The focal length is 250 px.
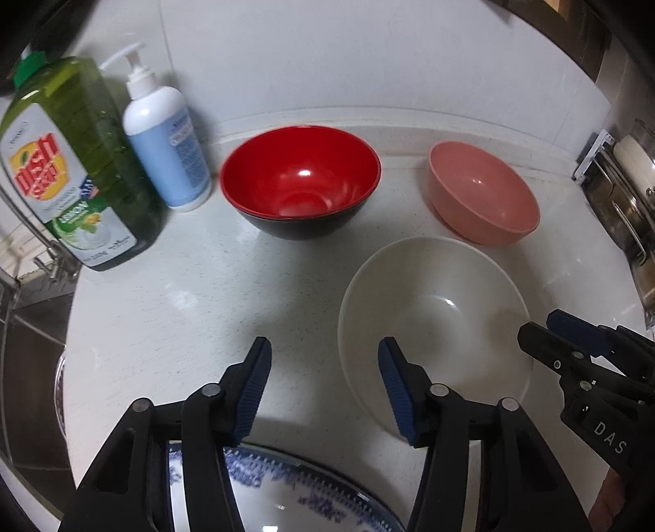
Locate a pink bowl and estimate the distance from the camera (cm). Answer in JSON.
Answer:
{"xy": [483, 192], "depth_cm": 23.4}

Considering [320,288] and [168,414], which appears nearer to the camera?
[168,414]

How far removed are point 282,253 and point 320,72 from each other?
19.0 centimetres

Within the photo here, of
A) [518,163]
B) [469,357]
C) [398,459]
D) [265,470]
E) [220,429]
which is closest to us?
[220,429]

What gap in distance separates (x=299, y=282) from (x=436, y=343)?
11.7 cm

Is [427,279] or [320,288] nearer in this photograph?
[427,279]

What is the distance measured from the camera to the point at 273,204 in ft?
0.705

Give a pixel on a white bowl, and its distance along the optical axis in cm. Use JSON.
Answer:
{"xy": [434, 323], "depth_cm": 18.1}

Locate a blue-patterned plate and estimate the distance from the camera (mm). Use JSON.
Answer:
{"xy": [287, 491], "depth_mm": 106}

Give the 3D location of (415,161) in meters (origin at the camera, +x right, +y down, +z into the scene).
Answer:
(0.115, -0.149, 0.280)

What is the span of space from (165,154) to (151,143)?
18 mm

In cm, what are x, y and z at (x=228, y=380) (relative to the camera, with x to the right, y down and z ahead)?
(-3.5, 3.7, 8.2)

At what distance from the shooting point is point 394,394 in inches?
3.50

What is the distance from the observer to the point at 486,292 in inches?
6.05

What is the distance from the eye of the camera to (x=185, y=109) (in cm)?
15.6

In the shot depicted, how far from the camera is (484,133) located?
26.1cm

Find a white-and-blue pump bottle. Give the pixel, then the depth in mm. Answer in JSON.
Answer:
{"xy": [164, 139], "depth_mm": 153}

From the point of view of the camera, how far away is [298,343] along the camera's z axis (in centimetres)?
17.4

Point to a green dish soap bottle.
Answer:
[78, 164]

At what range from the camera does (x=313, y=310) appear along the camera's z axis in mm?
186

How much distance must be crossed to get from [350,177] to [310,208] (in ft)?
0.148

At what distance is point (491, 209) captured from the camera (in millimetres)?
228
